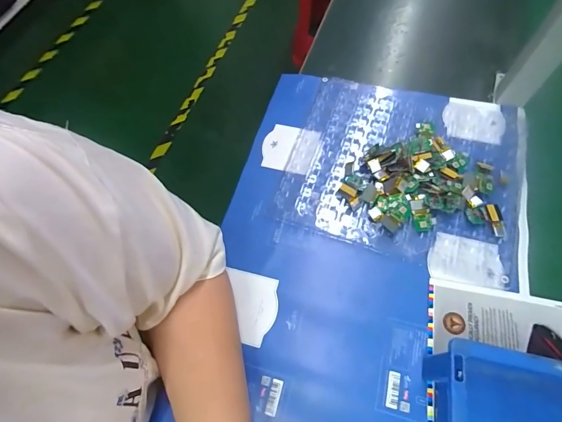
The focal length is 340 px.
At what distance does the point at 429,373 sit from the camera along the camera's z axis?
351 mm

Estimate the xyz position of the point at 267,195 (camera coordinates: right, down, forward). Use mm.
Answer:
(-18, -21, 455)

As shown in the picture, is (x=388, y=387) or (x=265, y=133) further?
(x=265, y=133)

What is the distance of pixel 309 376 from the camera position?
1.190ft

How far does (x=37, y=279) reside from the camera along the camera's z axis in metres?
0.17

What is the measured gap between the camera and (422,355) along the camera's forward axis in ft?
1.18

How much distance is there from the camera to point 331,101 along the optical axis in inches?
20.53

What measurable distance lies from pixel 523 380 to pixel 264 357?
26.1cm

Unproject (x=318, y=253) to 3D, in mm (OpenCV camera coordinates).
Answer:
(46, 52, 417)

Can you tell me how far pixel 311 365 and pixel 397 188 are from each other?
0.765 feet

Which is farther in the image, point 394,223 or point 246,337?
point 394,223

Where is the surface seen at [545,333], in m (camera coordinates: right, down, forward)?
(0.285, 0.132, 0.367)

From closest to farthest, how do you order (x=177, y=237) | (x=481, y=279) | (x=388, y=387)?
(x=177, y=237) < (x=388, y=387) < (x=481, y=279)

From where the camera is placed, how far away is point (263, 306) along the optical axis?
0.39 metres

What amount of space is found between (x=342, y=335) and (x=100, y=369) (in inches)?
9.50

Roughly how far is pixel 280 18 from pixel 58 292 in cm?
180.6

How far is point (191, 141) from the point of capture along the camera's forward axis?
144.1 cm

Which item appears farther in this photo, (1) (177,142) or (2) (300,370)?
(1) (177,142)

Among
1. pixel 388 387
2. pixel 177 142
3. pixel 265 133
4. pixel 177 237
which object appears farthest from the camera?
pixel 177 142

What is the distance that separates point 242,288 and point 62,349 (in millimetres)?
215

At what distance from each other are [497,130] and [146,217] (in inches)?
19.07

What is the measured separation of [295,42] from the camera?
149.2 cm

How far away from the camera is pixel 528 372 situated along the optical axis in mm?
336
